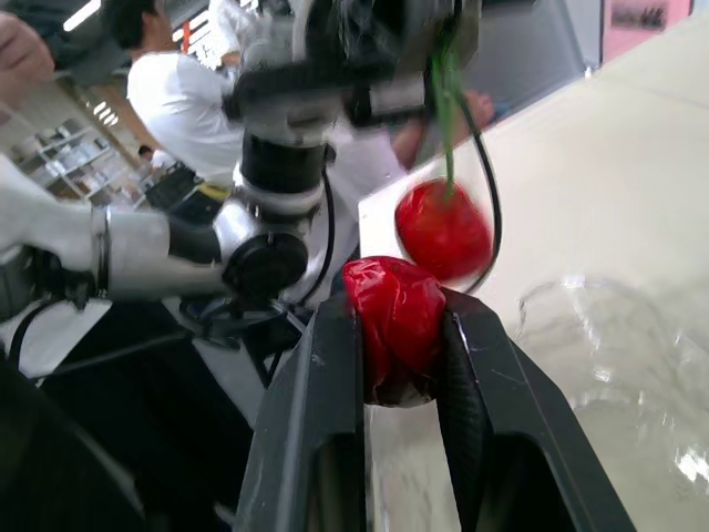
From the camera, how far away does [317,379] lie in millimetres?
63

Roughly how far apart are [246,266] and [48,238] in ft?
0.405

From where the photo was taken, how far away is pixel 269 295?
0.342 m

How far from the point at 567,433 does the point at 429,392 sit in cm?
2.7

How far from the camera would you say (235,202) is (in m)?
0.327

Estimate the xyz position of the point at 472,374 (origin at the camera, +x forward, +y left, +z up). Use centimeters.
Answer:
(6.5, -1.7, -1.6)

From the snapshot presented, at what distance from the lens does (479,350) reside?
0.223 ft

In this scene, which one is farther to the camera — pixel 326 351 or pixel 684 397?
pixel 684 397

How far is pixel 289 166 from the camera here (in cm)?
29.0

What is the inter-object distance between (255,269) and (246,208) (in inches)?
1.79

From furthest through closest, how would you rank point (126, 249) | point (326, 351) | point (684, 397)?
1. point (126, 249)
2. point (684, 397)
3. point (326, 351)

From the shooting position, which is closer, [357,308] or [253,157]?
[357,308]

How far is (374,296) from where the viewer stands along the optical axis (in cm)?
8.1

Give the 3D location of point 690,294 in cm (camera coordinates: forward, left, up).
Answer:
(27.3, -21.3, -1.8)

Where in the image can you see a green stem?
(445,121)

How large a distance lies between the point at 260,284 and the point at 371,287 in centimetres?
25.9

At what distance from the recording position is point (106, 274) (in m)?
0.289

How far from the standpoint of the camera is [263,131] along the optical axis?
0.269 meters
